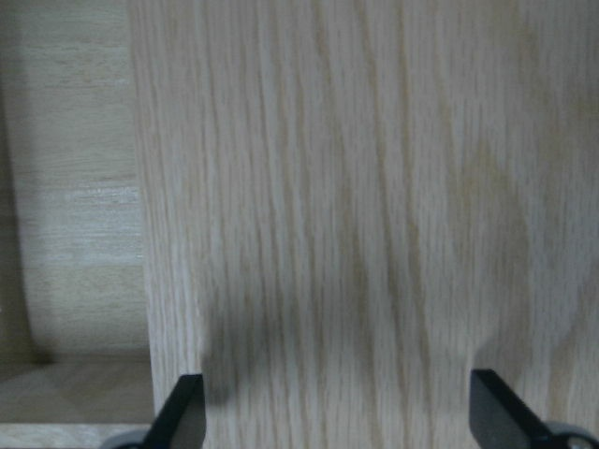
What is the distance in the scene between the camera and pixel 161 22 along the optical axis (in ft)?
0.476

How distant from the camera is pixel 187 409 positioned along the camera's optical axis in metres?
0.125

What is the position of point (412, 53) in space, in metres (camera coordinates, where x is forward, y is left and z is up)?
(0.142, -0.037, 0.057)

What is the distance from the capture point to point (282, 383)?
0.155m

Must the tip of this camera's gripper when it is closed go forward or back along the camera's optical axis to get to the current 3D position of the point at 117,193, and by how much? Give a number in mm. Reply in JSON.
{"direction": "forward", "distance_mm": 61}

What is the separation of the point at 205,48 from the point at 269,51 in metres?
0.021

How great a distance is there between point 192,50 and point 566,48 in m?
0.123

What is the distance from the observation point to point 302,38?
143 millimetres

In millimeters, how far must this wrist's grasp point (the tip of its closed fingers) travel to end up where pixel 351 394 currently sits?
9

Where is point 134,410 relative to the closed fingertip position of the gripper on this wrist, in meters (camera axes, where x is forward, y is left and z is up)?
(0.014, 0.079, -0.016)

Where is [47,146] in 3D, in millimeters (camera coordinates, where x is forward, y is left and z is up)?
(221, 129, 41)

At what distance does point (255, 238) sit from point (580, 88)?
0.387 feet

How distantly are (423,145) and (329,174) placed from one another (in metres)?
0.033

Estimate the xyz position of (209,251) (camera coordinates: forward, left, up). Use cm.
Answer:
(15.2, 3.2, -0.9)

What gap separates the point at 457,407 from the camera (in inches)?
6.03

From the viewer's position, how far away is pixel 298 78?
0.475ft

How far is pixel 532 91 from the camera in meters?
0.142

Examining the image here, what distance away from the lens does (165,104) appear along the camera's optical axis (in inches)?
5.82

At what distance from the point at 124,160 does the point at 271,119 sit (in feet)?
0.353

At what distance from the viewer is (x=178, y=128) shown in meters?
0.148

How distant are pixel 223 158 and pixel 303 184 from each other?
0.095 feet

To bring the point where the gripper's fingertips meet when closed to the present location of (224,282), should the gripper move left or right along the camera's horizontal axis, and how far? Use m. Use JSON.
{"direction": "left", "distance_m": 0.039}
